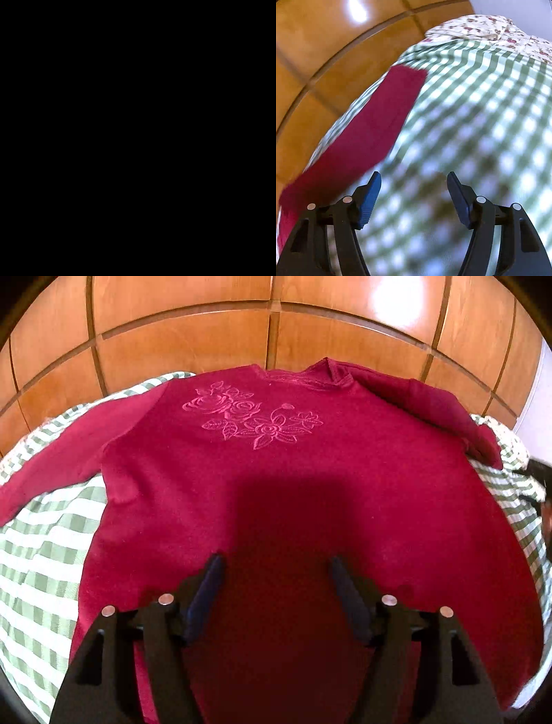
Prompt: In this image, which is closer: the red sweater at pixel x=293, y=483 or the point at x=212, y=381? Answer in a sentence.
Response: In this photo, of the red sweater at pixel x=293, y=483 and the point at x=212, y=381, the one closer to the camera is the red sweater at pixel x=293, y=483.

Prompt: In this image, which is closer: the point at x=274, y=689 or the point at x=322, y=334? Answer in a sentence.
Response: In this photo, of the point at x=274, y=689 and the point at x=322, y=334, the one closer to the camera is the point at x=274, y=689.

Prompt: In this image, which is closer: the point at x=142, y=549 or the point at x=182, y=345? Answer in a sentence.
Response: In this photo, of the point at x=142, y=549 and the point at x=182, y=345, the one closer to the camera is the point at x=142, y=549.

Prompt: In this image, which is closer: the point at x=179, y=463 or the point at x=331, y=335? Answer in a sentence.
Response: In this photo, of the point at x=179, y=463 and the point at x=331, y=335, the one closer to the camera is the point at x=179, y=463.

